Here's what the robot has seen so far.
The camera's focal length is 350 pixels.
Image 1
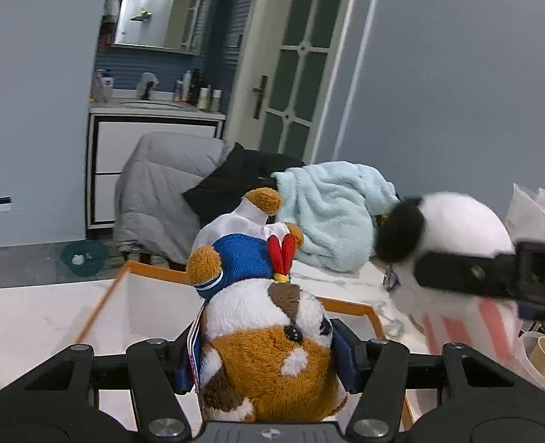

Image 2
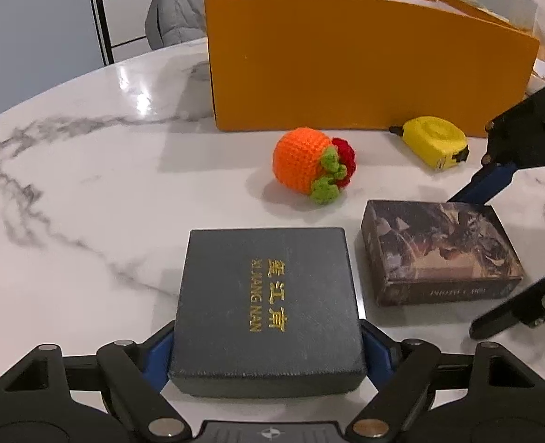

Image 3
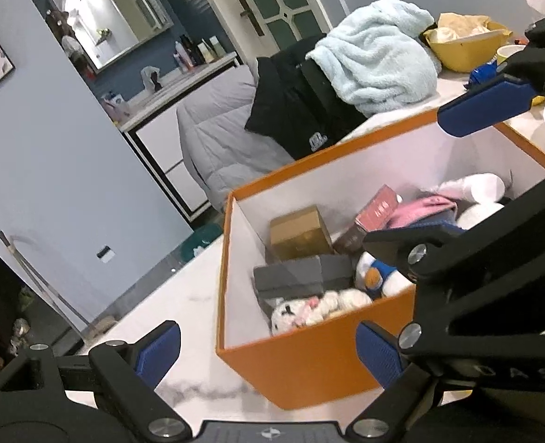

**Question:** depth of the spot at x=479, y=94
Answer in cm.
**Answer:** 12.1 cm

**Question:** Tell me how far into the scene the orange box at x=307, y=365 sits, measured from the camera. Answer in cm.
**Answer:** 23.0 cm

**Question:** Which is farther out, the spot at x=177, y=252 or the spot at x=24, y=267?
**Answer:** the spot at x=177, y=252

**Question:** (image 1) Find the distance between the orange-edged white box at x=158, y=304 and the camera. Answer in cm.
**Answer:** 38.9 cm

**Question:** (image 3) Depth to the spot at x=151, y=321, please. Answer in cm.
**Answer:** 46.9 cm

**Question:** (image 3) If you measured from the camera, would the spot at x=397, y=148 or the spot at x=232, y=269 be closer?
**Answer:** the spot at x=232, y=269

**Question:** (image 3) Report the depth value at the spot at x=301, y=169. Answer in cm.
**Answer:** 37.4 cm

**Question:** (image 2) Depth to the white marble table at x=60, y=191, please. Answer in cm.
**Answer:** 23.9 cm

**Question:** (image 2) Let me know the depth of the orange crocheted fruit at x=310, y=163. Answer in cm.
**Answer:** 20.2 cm

